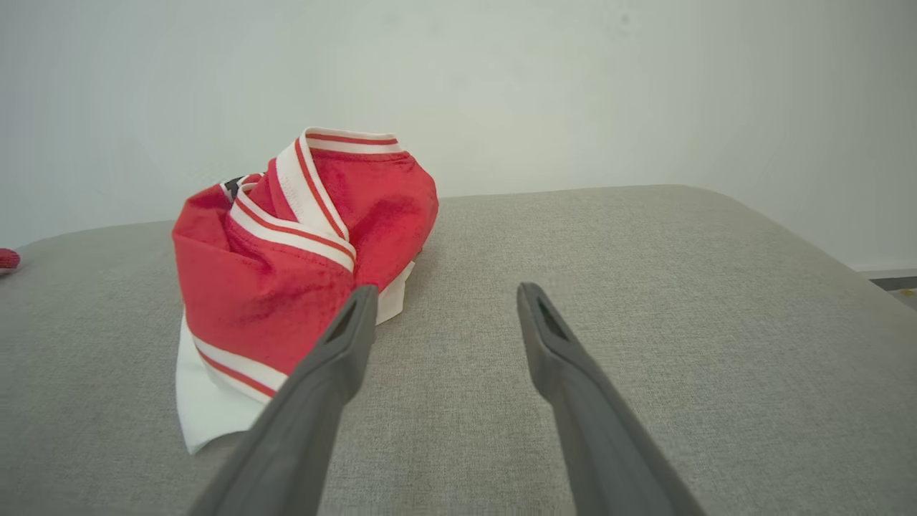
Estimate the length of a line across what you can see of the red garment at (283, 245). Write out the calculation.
Physical span: about 17.5 cm
Edges: (192, 333), (394, 140)
Apparent span = sqrt((394 - 192)^2 + (333 - 140)^2) = 279 px
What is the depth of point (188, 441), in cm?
18.7
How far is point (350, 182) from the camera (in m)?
0.233
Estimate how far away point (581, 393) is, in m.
0.074
